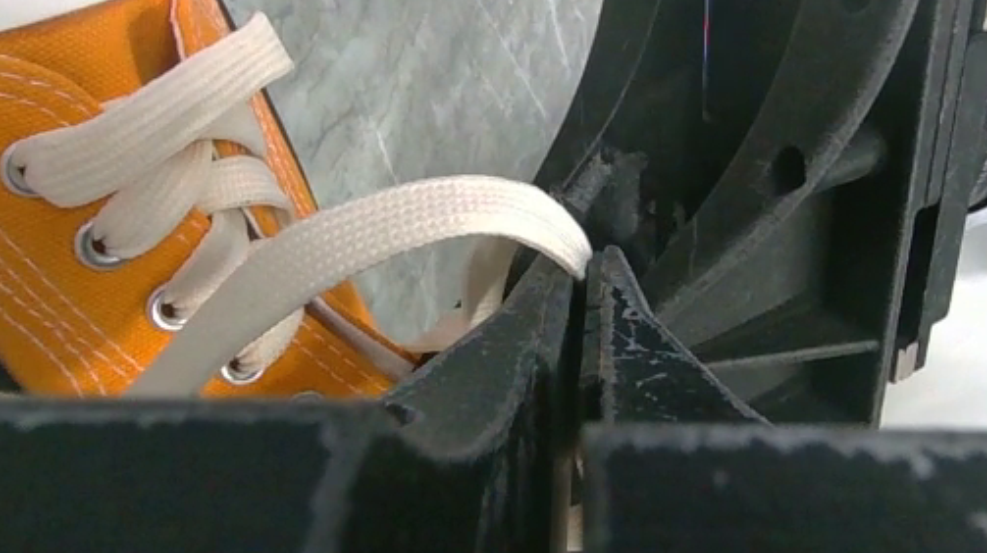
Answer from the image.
### If the gripper wants to line up with the lowest eyelet at (89, 251), which way should it move laterally?
left

### Based on the image, should the gripper go left or right to retreat from the shoe at (50, 183)?
right

